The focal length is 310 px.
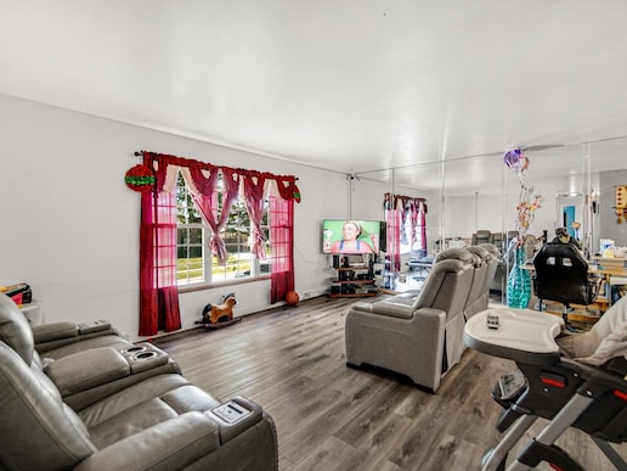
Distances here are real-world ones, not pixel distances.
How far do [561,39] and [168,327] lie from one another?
4.44 meters

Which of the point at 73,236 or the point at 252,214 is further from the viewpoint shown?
the point at 252,214

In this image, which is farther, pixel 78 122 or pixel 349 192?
pixel 349 192

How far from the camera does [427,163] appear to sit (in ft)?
18.5

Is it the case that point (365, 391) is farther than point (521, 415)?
Yes

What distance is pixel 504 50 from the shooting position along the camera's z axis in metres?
2.07

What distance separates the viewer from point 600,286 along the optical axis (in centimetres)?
435

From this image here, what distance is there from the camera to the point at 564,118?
3.32m

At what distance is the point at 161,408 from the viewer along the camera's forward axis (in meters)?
1.42

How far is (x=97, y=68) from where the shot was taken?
231cm

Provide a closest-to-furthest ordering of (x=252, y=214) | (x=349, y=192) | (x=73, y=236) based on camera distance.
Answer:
(x=73, y=236) < (x=252, y=214) < (x=349, y=192)

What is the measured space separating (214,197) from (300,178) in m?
1.76

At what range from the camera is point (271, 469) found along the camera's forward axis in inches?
43.9

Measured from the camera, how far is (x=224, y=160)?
4.41 m

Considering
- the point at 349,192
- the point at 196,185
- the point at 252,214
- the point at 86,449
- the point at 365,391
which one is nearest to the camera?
the point at 86,449

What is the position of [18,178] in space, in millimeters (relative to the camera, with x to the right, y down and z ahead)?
(-2699, -523, 2844)

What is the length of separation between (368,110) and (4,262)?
3653 mm

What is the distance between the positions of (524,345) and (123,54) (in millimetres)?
2892

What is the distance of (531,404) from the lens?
4.43ft

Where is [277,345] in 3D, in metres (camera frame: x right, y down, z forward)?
(-0.41, 1.23, 3.47)

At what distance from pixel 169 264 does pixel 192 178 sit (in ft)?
3.70

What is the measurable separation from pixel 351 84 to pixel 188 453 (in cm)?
258

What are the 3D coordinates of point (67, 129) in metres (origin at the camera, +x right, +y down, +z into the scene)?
(-2.46, -1.05, 3.10)
